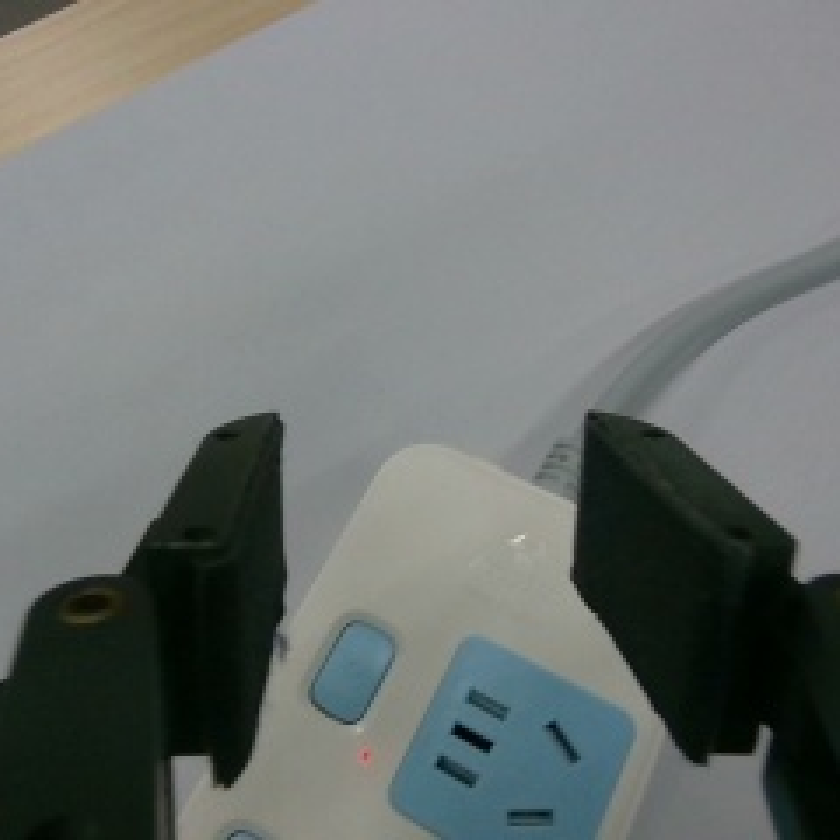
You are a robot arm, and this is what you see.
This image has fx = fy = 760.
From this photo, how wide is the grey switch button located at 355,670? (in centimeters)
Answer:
1.1 cm
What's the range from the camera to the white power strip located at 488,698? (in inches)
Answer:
Roughly 5.5 in from the viewpoint.
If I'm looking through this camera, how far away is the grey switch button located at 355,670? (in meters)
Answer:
The camera is 0.143 m from the grey switch button located at 355,670.
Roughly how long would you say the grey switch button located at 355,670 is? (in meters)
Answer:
close to 0.018 m
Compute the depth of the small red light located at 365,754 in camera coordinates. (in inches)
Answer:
Approximately 5.4 in.
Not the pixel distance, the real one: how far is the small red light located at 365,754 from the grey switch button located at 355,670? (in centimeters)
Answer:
approx 1.5 cm
